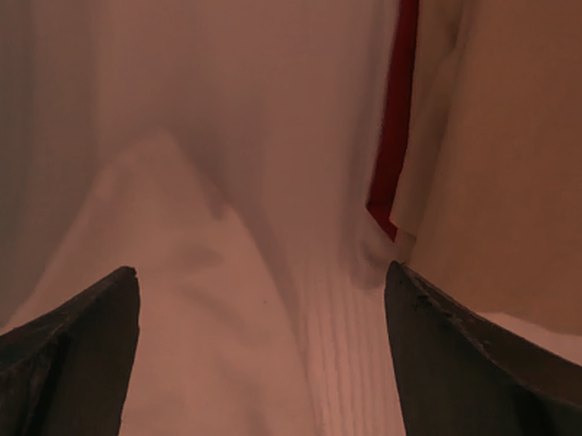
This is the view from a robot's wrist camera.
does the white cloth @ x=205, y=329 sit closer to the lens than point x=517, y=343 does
nope

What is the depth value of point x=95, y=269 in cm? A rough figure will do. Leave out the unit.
30

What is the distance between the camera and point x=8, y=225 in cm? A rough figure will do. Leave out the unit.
29

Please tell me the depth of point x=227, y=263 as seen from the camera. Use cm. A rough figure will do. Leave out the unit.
31

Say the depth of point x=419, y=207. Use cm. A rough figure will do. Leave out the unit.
26

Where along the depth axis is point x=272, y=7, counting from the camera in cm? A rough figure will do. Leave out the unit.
32

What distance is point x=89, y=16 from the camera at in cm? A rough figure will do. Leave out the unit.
30

